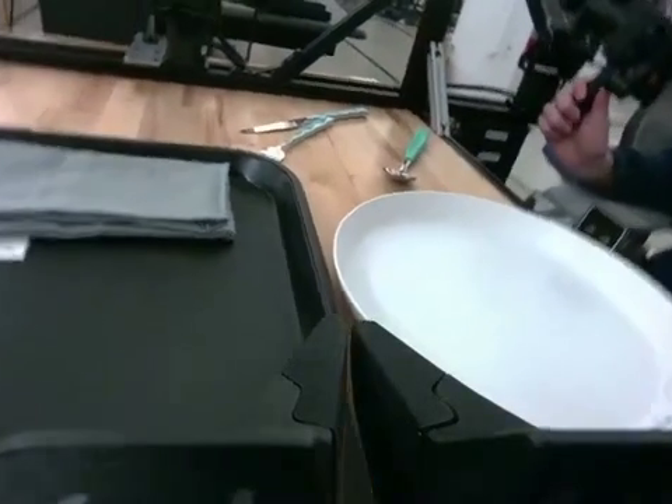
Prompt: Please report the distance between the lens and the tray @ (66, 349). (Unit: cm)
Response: 21.2

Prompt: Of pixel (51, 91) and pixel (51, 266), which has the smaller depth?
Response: pixel (51, 266)

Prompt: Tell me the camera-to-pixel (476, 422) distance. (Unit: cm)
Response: 6.1

